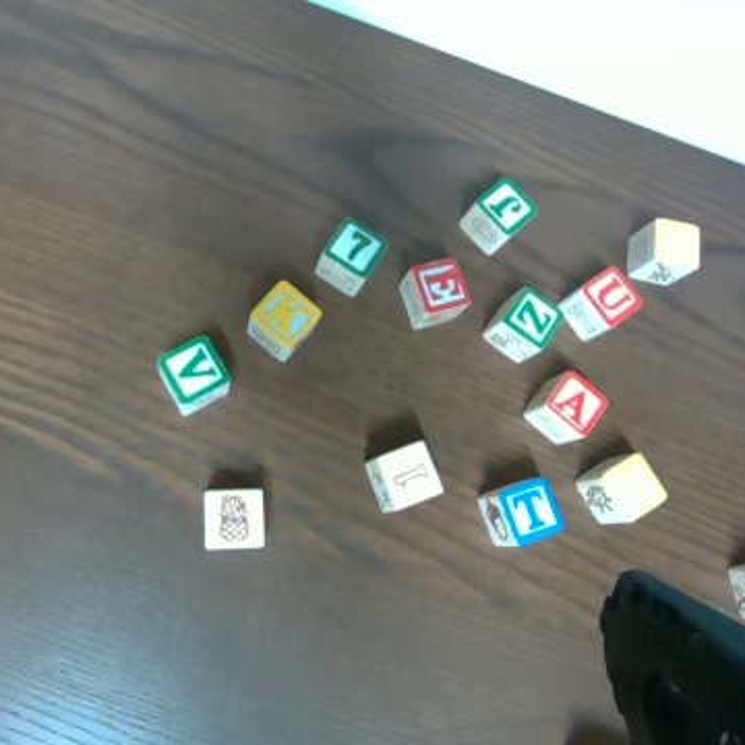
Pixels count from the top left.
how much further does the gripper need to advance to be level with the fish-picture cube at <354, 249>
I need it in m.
0.315 metres
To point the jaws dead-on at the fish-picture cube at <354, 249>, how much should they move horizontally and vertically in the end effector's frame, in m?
right: 0.044 metres, then down: 0.036 metres
